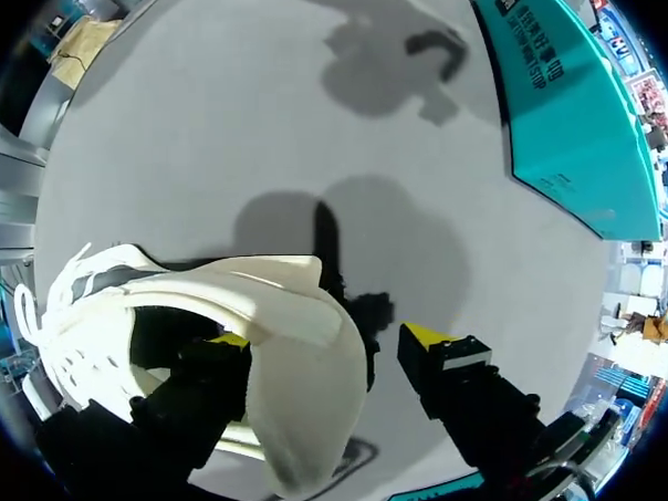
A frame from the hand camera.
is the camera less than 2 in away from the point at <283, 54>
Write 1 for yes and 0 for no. 0
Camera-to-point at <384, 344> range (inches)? 6.4 in
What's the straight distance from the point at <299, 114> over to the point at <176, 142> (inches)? 4.1 in
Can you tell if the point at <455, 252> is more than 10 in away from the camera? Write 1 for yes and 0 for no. 0
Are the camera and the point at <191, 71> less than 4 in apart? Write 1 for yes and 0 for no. 0
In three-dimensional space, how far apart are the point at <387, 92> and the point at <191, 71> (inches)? 7.2 in
